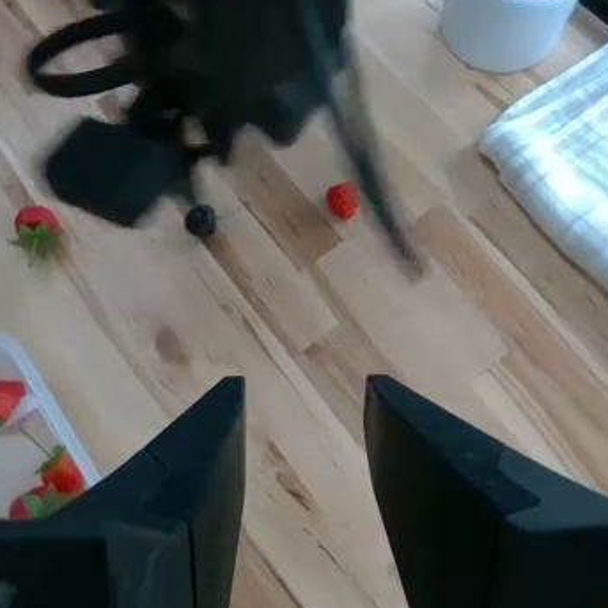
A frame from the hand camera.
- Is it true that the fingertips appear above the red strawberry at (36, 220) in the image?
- No.
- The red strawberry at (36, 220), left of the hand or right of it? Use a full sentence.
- The side of the gripper that the red strawberry at (36, 220) is on is the left.
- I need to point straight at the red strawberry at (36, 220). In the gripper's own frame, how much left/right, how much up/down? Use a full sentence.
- The sideways and vertical offset from the gripper's axis to the red strawberry at (36, 220) is 17.6 cm to the left and 3.7 cm down.
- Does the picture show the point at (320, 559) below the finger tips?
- Yes.
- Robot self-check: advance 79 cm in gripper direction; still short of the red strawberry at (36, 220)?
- No.
